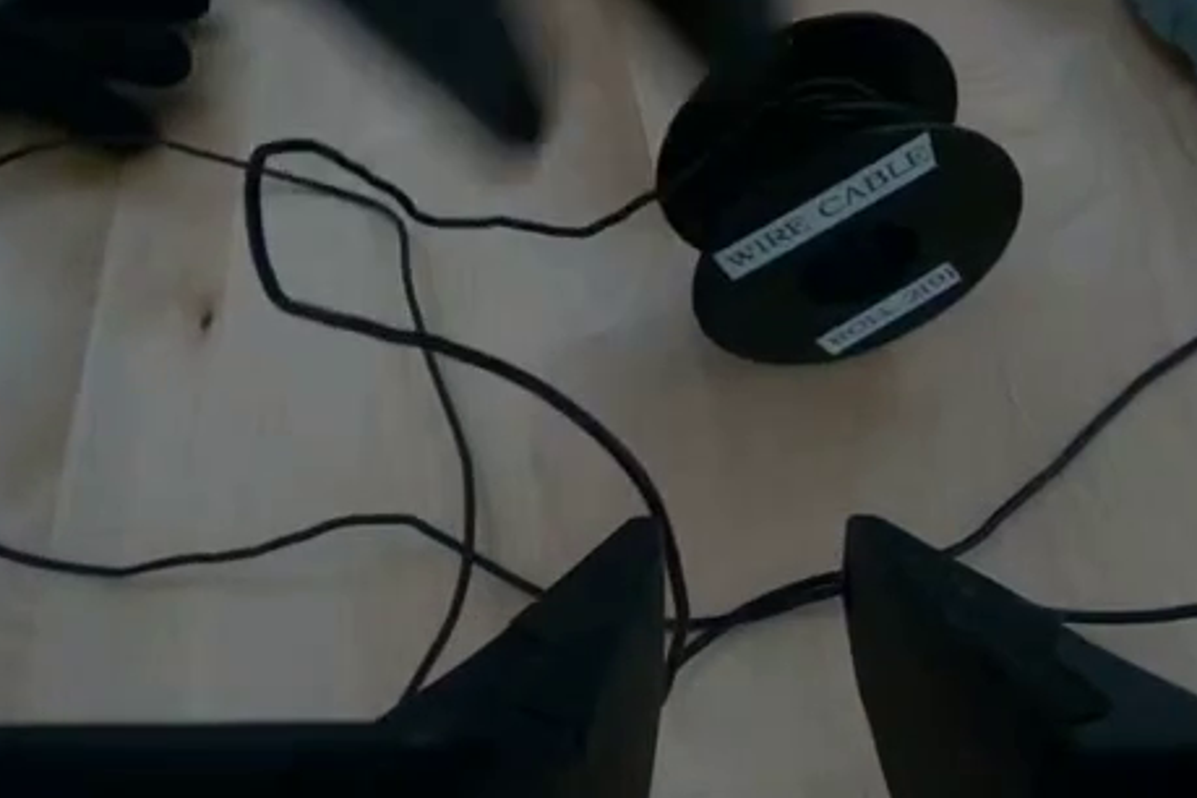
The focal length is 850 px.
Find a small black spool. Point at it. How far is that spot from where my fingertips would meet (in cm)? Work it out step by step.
Where the fingertips would meet: pixel (755, 553), depth ≈ 10.9 cm
Small black spool: pixel (843, 199), depth ≈ 15.4 cm
Forward = object depth - fingertip depth = 15.4 - 10.9 = 4.5 cm
Right of the fingertips ≈ 2.0 cm
Down from the fingertips ≈ -5.6 cm
Total distance = √(forward² + right² + down²) = √(4.5² + 2.0² + (-5.6)²) = 7.5 cm
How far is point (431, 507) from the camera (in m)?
0.201
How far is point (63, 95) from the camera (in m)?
0.280
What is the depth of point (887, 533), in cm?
10.0
